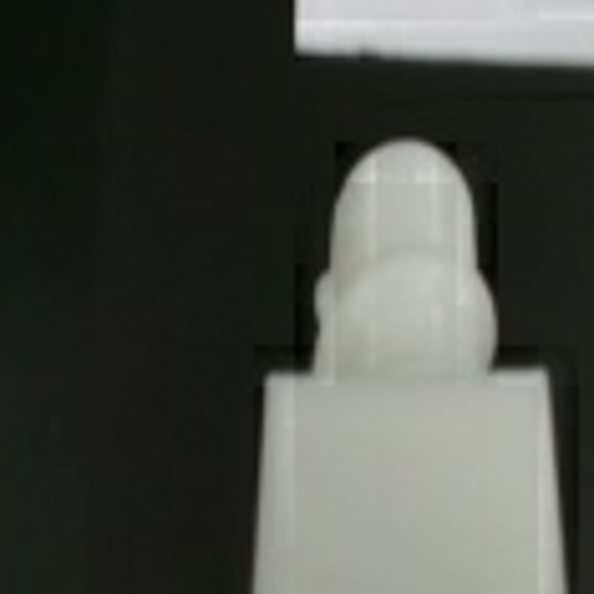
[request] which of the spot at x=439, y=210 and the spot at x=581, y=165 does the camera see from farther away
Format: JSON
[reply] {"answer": "spot at x=581, y=165"}
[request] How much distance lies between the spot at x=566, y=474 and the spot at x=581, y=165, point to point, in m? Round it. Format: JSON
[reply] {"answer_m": 0.04}
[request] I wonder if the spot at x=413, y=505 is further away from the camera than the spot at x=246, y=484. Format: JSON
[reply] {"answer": false}
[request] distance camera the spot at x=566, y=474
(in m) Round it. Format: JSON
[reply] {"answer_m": 0.16}
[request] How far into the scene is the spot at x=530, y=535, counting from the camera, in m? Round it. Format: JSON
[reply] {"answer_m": 0.07}
